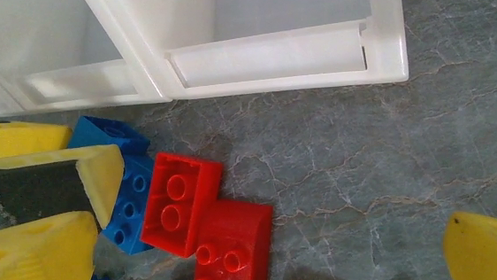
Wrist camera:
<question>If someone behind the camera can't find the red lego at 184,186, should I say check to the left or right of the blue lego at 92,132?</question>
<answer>right</answer>
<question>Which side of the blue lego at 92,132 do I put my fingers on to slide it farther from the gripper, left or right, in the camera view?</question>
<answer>right</answer>
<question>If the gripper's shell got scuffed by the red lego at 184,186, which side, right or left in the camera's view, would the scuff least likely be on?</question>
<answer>right</answer>
